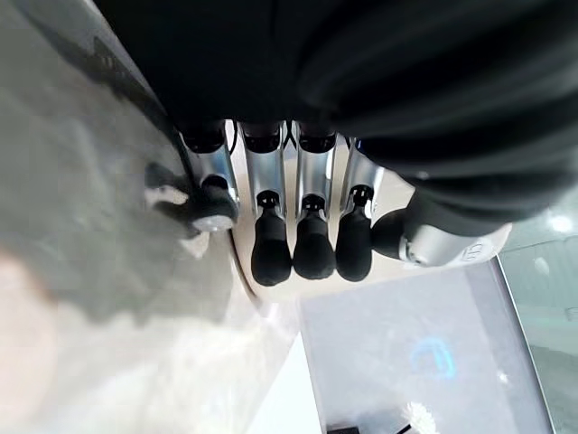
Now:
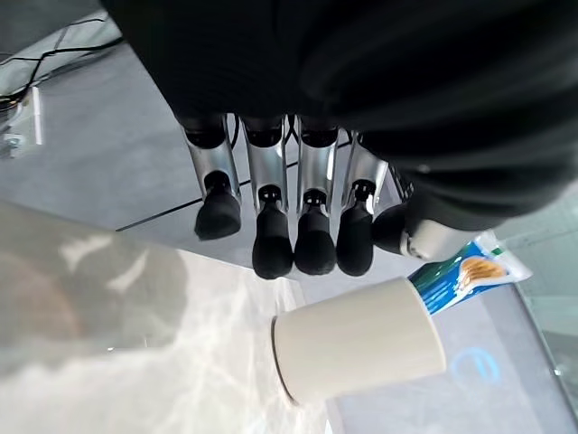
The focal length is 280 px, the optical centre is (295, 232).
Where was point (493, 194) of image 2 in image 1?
on the gripper
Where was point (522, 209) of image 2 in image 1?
on the gripper
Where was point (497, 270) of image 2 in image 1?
hidden
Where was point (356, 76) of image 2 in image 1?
on the gripper
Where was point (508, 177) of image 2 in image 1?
on the gripper
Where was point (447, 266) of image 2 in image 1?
hidden
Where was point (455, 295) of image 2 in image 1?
hidden
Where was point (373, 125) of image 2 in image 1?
on the gripper
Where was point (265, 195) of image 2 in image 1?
moved
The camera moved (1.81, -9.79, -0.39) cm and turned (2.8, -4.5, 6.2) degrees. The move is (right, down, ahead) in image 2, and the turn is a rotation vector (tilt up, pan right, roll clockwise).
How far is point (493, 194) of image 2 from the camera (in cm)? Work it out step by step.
In image 1: it moves with the camera, so can't triangulate
Depth by eye ≈ 6.9 cm
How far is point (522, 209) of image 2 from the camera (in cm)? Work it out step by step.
In image 1: it moves with the camera, so can't triangulate
Depth by eye ≈ 7.2 cm
